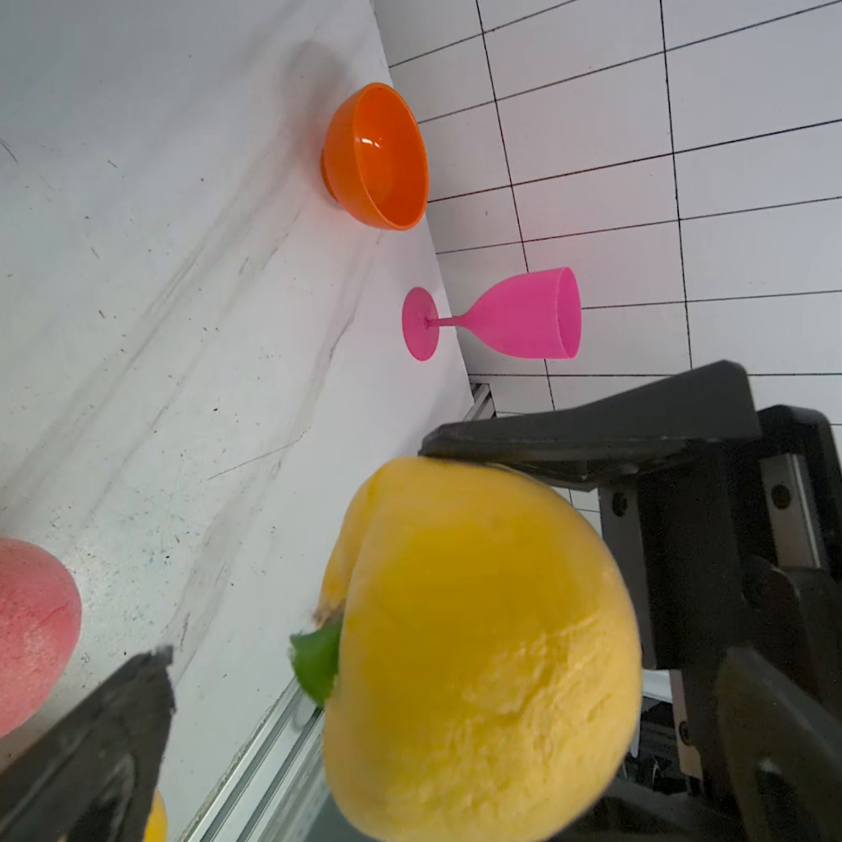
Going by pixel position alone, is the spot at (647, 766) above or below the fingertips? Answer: Below.
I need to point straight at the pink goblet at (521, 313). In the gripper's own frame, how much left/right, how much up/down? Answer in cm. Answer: Right: 8.4 cm / down: 10.4 cm.
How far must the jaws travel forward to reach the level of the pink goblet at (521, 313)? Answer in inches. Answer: 16.0 in.
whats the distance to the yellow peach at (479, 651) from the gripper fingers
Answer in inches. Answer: 0.4 in.
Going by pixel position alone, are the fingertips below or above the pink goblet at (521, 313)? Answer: Below.
